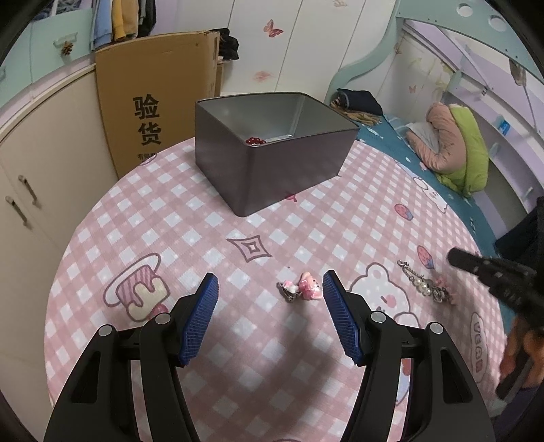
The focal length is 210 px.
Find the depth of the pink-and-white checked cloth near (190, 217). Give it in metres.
around 0.165 m

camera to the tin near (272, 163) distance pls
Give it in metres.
around 0.145 m

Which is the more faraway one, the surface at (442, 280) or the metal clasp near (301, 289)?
the surface at (442, 280)

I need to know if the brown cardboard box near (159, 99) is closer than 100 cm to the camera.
yes

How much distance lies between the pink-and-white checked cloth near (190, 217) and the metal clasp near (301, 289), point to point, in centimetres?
around 10.3 cm

